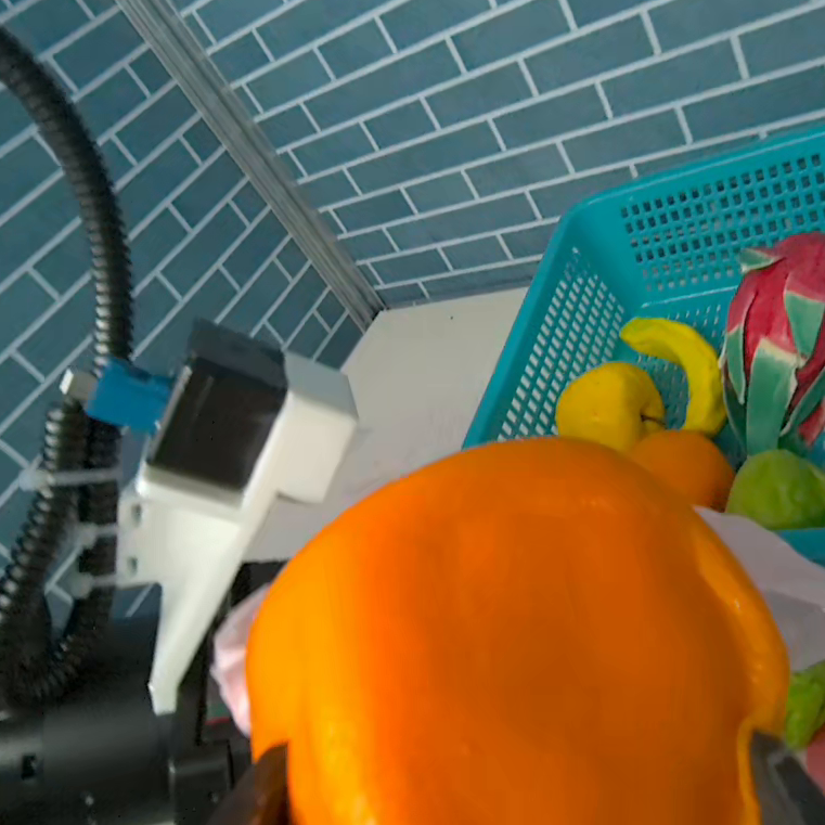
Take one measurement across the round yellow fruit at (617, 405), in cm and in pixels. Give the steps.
True size ≈ 7.2 cm
Edge pixels: (564, 391), (663, 418)
Size in the image = √((663 - 564)² + (418 - 391)²) = 103 px
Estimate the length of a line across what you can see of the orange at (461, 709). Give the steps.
True size ≈ 6.1 cm
Edge pixels: (252, 709), (783, 709)
Size in the image = 783 - 252 = 531 px
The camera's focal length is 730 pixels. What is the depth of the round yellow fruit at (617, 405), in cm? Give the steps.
Depth = focal length × true size / size in the image = 730 × 7.2 / 103 = 51.0 cm
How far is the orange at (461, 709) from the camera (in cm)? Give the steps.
Depth = focal length × true size / size in the image = 730 × 6.1 / 531 = 8.4 cm
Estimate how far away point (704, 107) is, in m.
0.637
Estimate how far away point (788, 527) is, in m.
0.368
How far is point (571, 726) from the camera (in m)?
0.075
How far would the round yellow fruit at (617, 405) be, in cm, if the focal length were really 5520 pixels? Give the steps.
Depth = focal length × true size / size in the image = 5520 × 7.2 / 103 = 385.9 cm
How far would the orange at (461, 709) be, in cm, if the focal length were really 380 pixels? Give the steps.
Depth = focal length × true size / size in the image = 380 × 6.1 / 531 = 4.4 cm
